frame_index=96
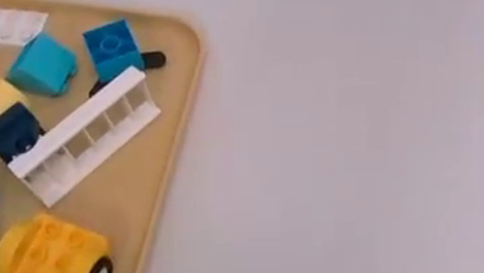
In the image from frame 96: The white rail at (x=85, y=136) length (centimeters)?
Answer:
~9.6 cm
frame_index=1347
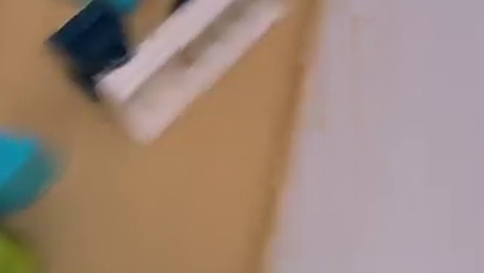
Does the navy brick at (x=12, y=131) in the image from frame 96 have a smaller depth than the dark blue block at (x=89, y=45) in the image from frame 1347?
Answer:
no
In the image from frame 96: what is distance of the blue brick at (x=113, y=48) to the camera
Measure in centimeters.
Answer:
~37.7 cm
